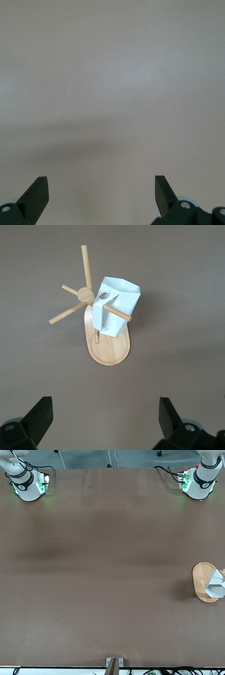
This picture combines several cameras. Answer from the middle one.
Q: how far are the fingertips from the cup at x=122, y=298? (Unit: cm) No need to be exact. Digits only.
20
